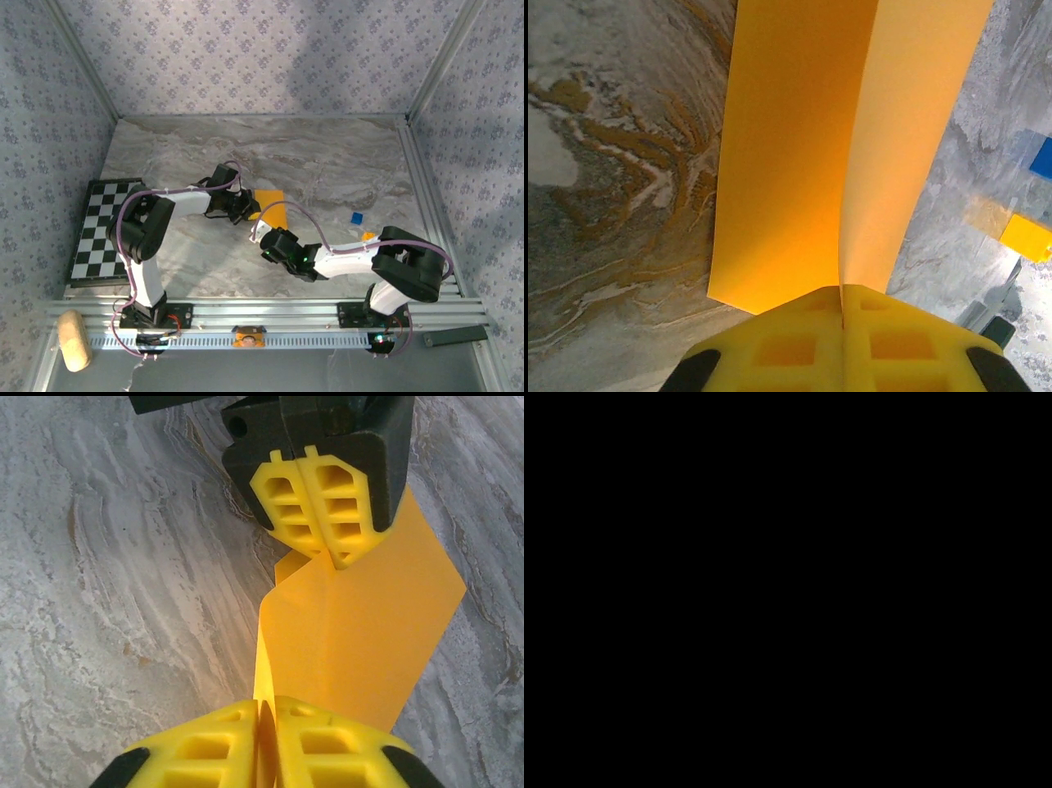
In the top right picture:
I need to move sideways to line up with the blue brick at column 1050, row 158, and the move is 17.6cm right.
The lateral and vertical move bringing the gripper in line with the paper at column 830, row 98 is 0.2cm left and 4.9cm up.
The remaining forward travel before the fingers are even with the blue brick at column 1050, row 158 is 22.7cm.
